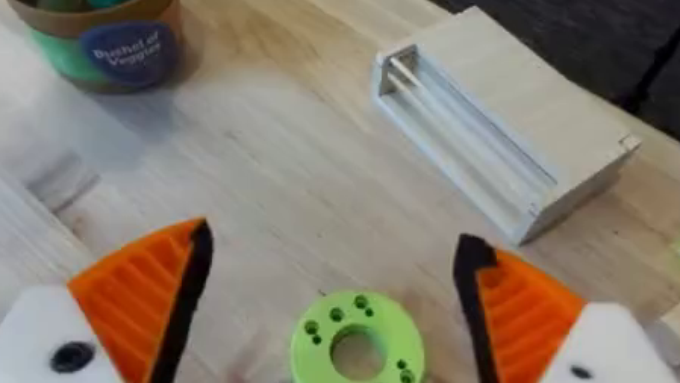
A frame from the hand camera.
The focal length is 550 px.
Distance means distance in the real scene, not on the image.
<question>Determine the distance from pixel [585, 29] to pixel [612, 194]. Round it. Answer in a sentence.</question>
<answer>Between pixel [585, 29] and pixel [612, 194], the distance is 65 in.</answer>
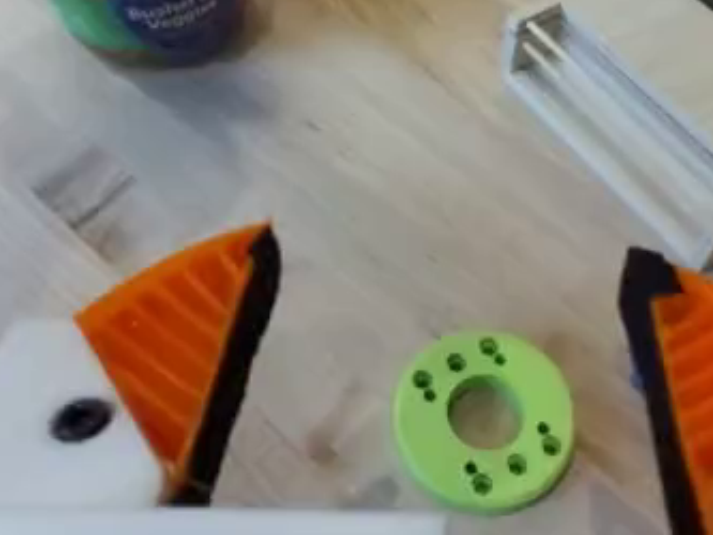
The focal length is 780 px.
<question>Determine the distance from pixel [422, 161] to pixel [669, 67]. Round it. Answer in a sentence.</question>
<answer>Between pixel [422, 161] and pixel [669, 67], the distance is 6 in.</answer>
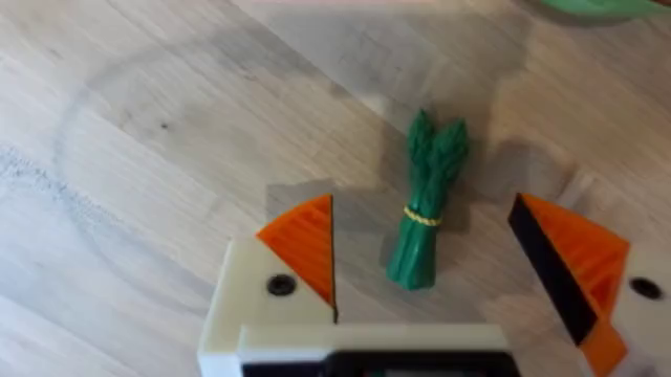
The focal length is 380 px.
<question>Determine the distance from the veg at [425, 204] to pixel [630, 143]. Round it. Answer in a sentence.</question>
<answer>Between the veg at [425, 204] and pixel [630, 143], the distance is 5 in.</answer>
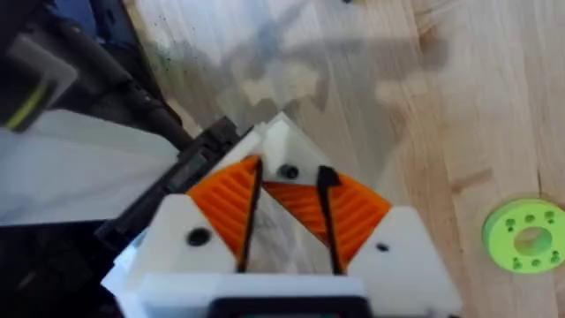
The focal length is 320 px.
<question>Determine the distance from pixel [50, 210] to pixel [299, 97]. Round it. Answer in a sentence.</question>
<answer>Between pixel [50, 210] and pixel [299, 97], the distance is 10 in.</answer>
